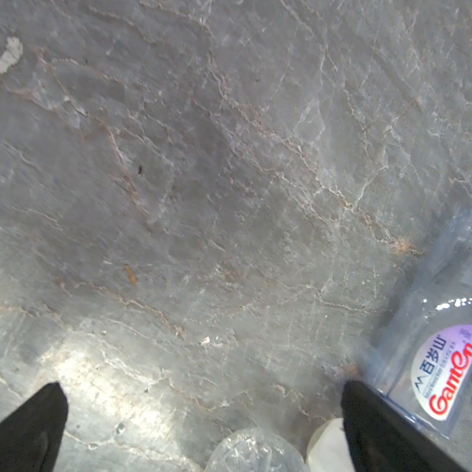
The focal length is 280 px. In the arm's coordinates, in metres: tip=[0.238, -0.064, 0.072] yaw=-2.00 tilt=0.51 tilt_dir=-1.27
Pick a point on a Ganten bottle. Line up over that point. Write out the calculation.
Ganten bottle: at (452, 341)
Going straight down, the gripper lands at: (149, 326)
Error right in the picture ≈ 0.184 m
Error up in the picture ≈ -0.019 m
Picture right, in the arm's axes = (cos(yaw), sin(yaw)) = (cos(-2.00), sin(-2.00)) = (-0.416, -0.909)
Picture up, in the arm's axes = (-sin(yaw), cos(yaw)) = (0.909, -0.416)
Move = error right × picture right + error up × picture up = 0.184 × (-0.416, -0.909) + (-0.019) × (0.909, -0.416) = (-0.094, -0.159) m
New position = tip + move = (0.238, -0.064) + (-0.094, -0.159) = (0.144, -0.223) m
Distance to move = √((-0.094)² + (-0.159)²) = 0.185 m
Lined up to begin with (within 0.02 m)? 0.185 ≥ 0.02, so no
